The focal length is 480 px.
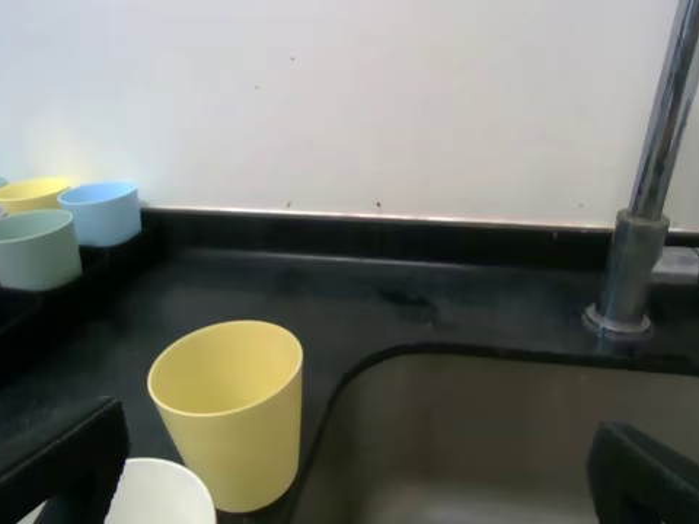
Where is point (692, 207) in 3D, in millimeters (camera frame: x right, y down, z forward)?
(331, -53, 452)

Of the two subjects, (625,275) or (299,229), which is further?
(299,229)

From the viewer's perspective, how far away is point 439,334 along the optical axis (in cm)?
40.3

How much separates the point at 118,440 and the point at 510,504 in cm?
24.0

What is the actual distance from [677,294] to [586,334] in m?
0.081

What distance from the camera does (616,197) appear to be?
1.510ft

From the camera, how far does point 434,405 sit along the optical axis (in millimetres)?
332

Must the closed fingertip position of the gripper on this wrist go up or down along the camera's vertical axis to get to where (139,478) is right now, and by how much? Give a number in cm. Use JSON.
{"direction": "down", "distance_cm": 4.9}

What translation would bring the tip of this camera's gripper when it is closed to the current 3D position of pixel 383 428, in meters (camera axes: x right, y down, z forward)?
(0.021, 0.075, 0.218)

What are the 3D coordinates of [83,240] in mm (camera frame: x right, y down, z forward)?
(-272, -22, 492)

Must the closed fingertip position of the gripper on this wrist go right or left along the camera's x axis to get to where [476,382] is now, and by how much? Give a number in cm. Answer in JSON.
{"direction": "right", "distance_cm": 9.3}

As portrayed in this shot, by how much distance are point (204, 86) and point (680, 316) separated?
504mm

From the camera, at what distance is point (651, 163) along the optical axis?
34.8cm

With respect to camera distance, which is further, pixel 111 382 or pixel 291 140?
pixel 291 140

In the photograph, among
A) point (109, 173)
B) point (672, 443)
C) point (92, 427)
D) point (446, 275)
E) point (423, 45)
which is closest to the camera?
point (92, 427)

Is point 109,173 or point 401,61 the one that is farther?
point 109,173

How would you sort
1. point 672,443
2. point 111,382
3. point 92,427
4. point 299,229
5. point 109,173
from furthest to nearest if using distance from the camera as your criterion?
point 109,173 → point 299,229 → point 111,382 → point 672,443 → point 92,427

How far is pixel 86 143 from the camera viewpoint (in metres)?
0.556

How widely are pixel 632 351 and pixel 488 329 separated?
0.367 ft

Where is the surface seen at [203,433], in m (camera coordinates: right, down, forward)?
(-0.069, 0.081, 0.225)

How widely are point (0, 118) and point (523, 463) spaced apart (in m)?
0.655

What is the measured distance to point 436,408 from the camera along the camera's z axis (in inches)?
12.96

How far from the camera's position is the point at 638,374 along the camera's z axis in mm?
353

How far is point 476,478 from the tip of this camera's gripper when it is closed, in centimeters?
21.7

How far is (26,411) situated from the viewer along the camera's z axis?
0.343m

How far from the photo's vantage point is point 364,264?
0.524 m

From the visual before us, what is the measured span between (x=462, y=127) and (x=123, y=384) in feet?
1.226
